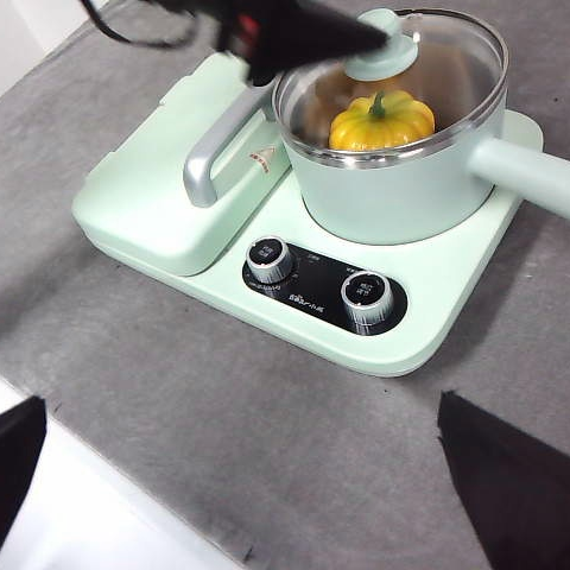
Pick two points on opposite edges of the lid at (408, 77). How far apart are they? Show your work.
Real size ≈ 15.4 cm
Edge pixels: (304, 154), (484, 23)
Size in the image = √((484 − 304)² + (154 − 23)²) = 223 px
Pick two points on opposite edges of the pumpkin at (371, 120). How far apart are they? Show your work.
Real size ≈ 7.5 cm
Edge pixels: (330, 127), (431, 112)
Size in the image = √((431 − 330)² + (127 − 112)²) = 102 px
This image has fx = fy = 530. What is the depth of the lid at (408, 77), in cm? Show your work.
Distance from the camera = focal length × real size ÷ size in the image = 530 × 15.4 ÷ 223 = 36.6 cm
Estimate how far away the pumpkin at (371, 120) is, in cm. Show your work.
Distance from the camera = focal length × real size ÷ size in the image = 530 × 7.5 ÷ 102 = 39.0 cm
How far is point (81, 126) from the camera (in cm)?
75.2
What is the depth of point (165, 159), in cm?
49.5
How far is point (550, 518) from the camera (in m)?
0.08
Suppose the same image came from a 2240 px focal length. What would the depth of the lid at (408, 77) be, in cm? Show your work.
Distance from the camera = focal length × real size ÷ size in the image = 2240 × 15.4 ÷ 223 = 154.7 cm
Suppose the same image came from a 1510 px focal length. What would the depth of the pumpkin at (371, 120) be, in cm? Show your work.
Distance from the camera = focal length × real size ÷ size in the image = 1510 × 7.5 ÷ 102 = 111.0 cm
